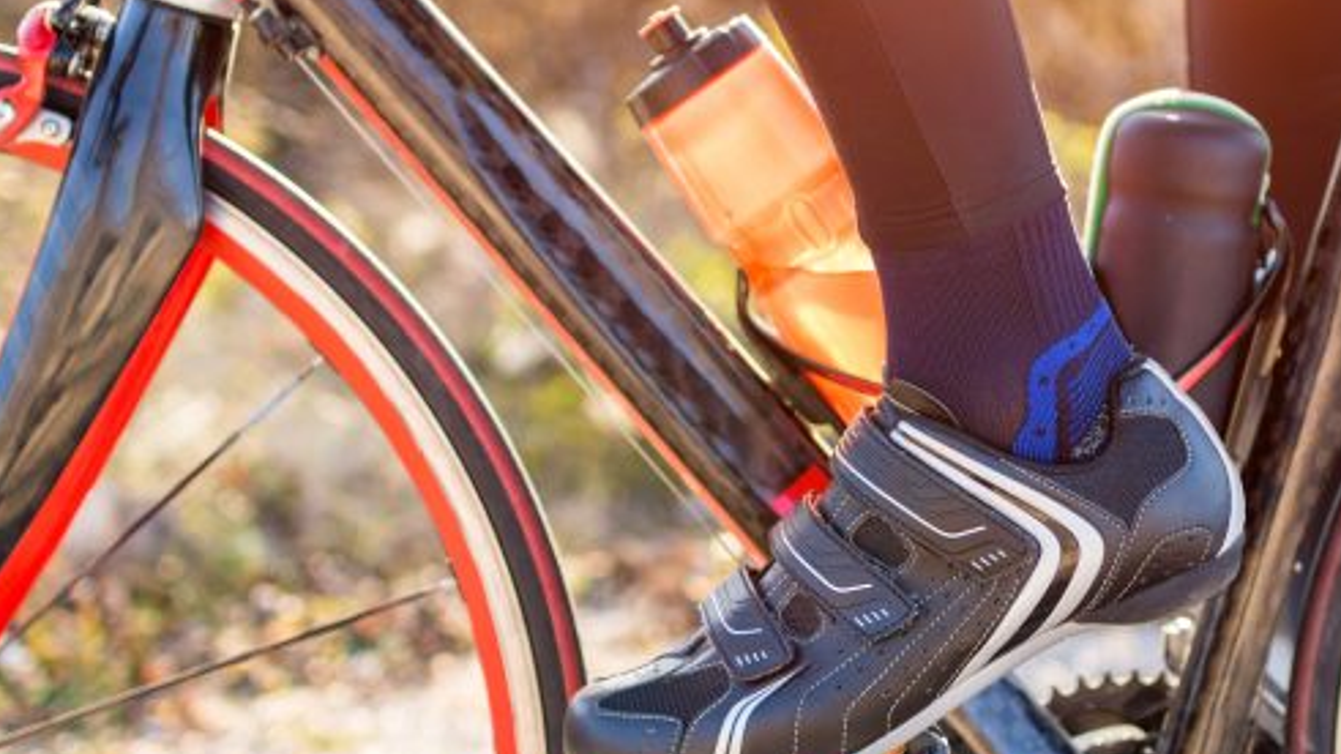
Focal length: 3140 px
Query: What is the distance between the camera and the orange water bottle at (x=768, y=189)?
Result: 1.30 m.
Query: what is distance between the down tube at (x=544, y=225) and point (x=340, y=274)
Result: 0.09 m.
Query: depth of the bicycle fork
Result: 1.29 m.
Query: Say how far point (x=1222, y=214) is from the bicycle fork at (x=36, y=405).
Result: 0.50 m.
